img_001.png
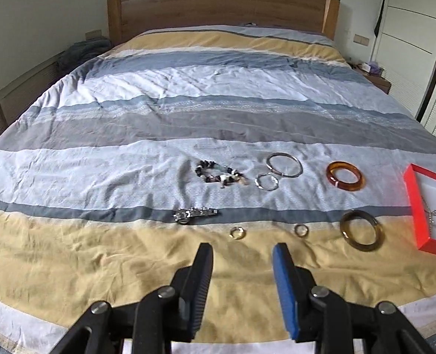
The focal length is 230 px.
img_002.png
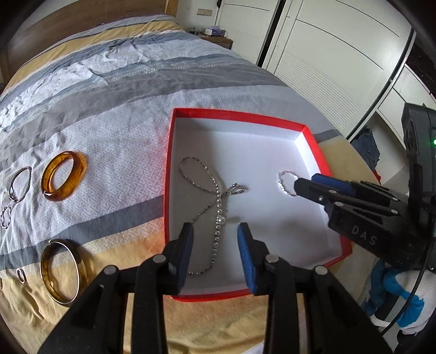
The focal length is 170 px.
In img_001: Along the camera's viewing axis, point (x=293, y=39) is 1274 millimeters out.
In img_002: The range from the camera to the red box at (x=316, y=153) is 212 millimeters.
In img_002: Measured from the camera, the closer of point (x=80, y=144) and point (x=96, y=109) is point (x=80, y=144).
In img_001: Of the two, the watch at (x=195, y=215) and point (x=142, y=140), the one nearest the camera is the watch at (x=195, y=215).
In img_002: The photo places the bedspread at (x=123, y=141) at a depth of 195 millimeters.
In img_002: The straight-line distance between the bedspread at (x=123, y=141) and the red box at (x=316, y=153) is 273 millimeters.
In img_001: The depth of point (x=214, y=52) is 1088 millimeters.
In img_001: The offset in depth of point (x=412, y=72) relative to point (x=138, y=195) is 771 millimeters.
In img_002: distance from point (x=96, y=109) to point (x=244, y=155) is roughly 268 millimeters
